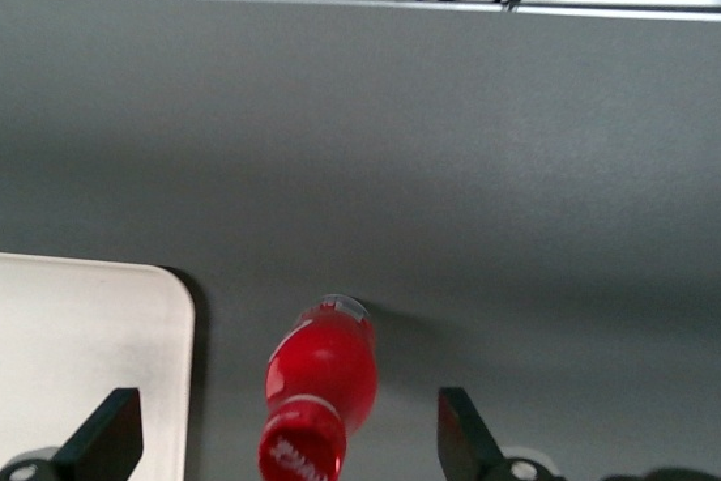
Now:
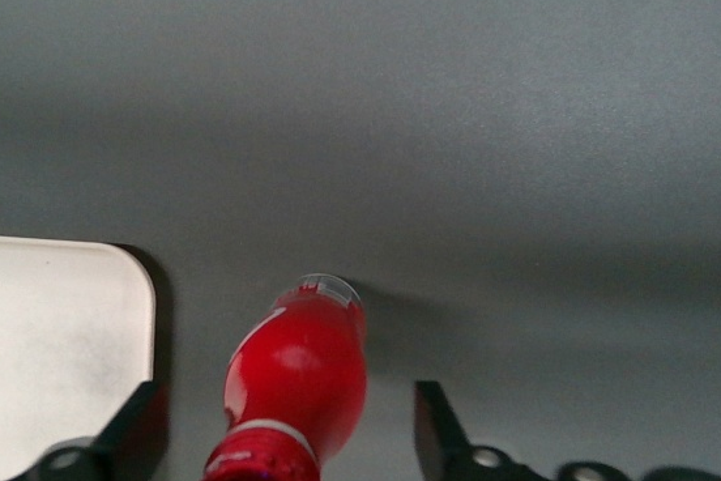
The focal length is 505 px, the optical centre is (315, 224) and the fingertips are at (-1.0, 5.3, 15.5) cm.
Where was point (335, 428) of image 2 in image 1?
[354, 410]
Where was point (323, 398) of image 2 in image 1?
[345, 386]
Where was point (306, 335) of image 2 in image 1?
[330, 339]
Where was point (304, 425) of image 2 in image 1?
[333, 401]
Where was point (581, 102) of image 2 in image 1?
[559, 152]
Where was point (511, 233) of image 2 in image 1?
[500, 262]
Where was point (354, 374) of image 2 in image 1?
[367, 373]
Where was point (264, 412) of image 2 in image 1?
[304, 389]
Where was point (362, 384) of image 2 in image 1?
[374, 381]
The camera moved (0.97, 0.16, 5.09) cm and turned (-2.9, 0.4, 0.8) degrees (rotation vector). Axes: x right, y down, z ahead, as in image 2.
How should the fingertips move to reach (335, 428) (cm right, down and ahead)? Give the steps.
Same point in image 1: (354, 410)
Lens distortion: small
With the camera's turn undone = (354, 410) rotated by (2.9, -0.4, -0.8) degrees = (352, 381)
Shift in y = 381 - 428 = -47 px
Pixels from centre = 381 - 224 = 157 px
Depth = (focal length × move down - pixels from centre × move ahead) / shift = (505 × 0.16 - 157 × 5.09) / (-47) = (80.8 - 799.13) / (-47) = -718.33 / (-47) = 15.3 cm
Right of the camera = (x - centre x) × depth / focal length = (335 - 315) × 15.3 / 505 = 0.6 cm
Down from the camera = (y - centre y) × depth / focal length = (428 - 224) × 15.3 / 505 = 6.2 cm
From the fingertips = (right, down, depth) - fingertips = (0.6, 6.2, 15.3) - (-1.0, 5.3, 15.5) = (1.6, 0.9, -0.2) cm
Between the fingers? yes
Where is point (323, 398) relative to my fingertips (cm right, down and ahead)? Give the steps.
Same point in image 1: (345, 386)
Lens distortion: small
With the camera's turn undone = (345, 386) rotated by (2.9, -0.4, -0.8) degrees = (343, 358)
Shift in y = 358 - 398 = -40 px
Pixels from centre = 358 - 224 = 134 px
Depth = (focal length × move down - pixels from centre × move ahead) / shift = (505 × 0.16 - 134 × 5.09) / (-40) = (80.8 - 682.06) / (-40) = -601.26 / (-40) = 15.0 cm
Right of the camera = (x - centre x) × depth / focal length = (323 - 315) × 15.0 / 505 = 0.2 cm
Down from the camera = (y - centre y) × depth / focal length = (398 - 224) × 15.0 / 505 = 5.2 cm
From the fingertips = (right, down, depth) - fingertips = (0.2, 5.2, 15.0) - (-1.0, 5.3, 15.5) = (1.2, -0.1, -0.5) cm
Between the fingers? yes
